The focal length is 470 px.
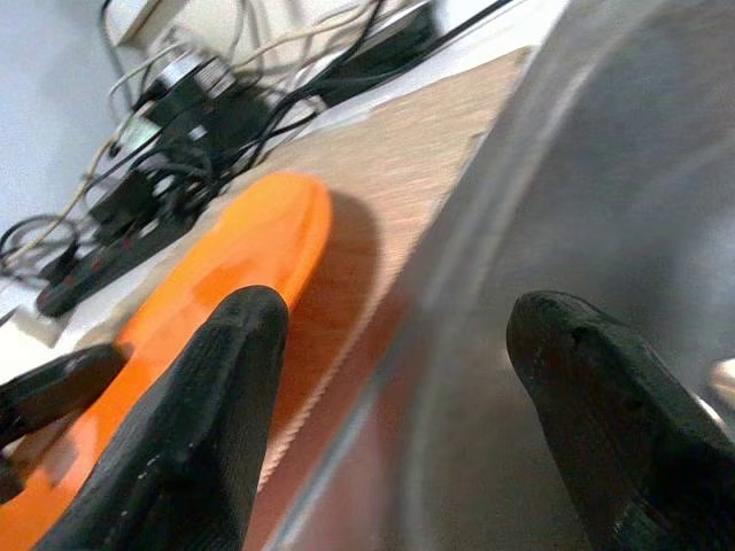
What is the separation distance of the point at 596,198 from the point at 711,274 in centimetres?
10.7

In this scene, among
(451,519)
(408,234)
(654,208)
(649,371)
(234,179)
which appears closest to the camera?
(649,371)

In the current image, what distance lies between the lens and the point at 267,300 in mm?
91

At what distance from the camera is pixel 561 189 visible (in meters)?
0.204

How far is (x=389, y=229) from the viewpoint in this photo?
216 millimetres

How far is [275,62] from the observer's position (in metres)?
0.569

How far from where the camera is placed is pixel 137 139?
588 millimetres

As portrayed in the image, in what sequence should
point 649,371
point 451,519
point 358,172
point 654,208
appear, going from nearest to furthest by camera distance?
point 649,371 < point 451,519 < point 654,208 < point 358,172

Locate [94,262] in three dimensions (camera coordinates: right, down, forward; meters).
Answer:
(-0.313, -0.008, 0.526)

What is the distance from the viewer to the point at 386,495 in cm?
12.1

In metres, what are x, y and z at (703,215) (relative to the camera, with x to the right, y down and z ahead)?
(0.192, -0.030, 0.258)

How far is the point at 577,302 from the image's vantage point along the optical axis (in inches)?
3.47

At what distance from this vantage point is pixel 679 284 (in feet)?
0.849

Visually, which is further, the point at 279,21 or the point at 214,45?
the point at 214,45

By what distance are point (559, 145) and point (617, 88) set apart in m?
0.052

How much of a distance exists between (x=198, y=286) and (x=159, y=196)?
0.282 metres

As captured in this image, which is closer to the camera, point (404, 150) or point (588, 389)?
point (588, 389)

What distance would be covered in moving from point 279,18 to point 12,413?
473 mm

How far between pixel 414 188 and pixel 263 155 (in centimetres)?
30.2

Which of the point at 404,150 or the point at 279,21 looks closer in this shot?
the point at 404,150

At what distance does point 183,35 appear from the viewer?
63.9 centimetres

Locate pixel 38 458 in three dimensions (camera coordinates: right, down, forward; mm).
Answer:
(-175, 102, 244)

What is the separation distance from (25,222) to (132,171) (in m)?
0.260
